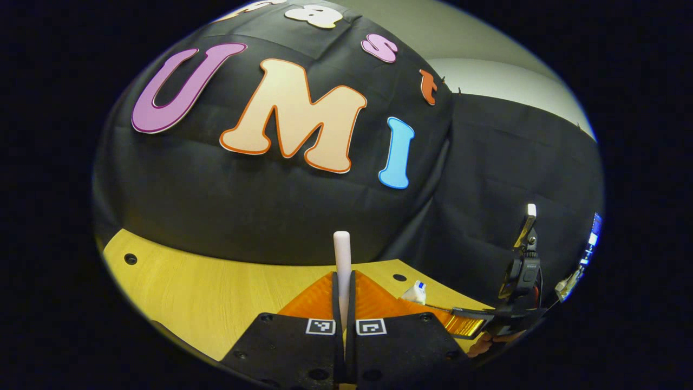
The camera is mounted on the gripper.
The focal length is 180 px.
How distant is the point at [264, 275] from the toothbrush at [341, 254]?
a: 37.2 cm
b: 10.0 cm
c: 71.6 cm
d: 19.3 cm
a
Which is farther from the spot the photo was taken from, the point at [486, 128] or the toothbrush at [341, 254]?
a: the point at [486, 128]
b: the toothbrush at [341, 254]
a
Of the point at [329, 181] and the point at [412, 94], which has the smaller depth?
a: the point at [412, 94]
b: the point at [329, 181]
b
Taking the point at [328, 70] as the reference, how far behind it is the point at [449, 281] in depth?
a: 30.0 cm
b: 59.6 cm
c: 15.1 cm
a
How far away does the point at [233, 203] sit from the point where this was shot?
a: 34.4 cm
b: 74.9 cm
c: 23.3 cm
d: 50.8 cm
a
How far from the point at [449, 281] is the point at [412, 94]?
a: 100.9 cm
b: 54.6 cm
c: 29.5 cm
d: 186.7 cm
a
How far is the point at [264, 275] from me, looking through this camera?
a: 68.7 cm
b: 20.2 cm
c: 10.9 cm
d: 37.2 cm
d
